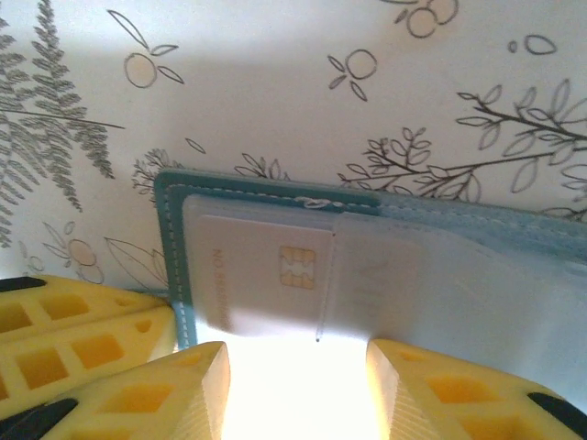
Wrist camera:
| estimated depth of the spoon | Can't see any spoon. |
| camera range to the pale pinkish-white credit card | 4 inches. |
